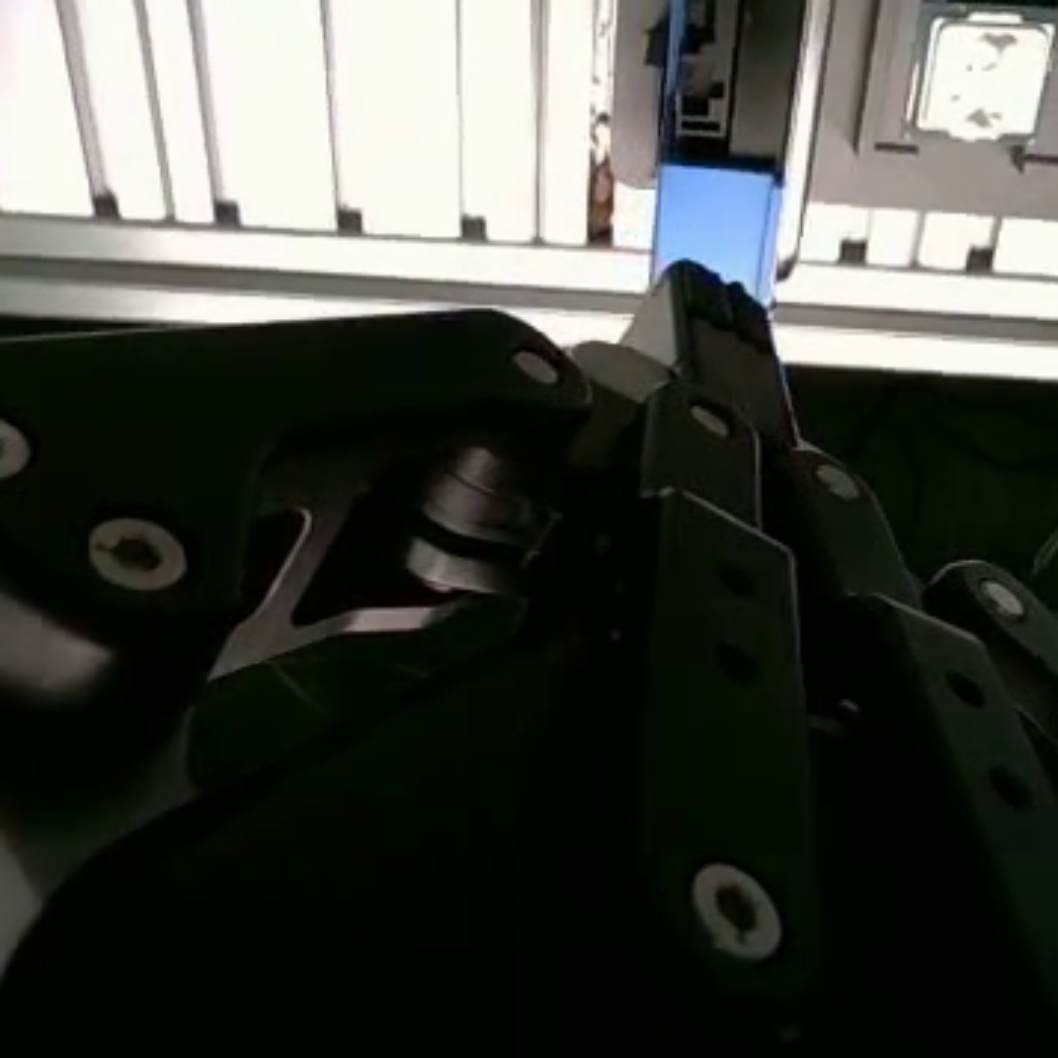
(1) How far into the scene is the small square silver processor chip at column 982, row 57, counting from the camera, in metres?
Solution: It's roughly 0.313 m from the lens.
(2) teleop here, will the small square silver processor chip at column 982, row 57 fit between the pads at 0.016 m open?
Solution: no
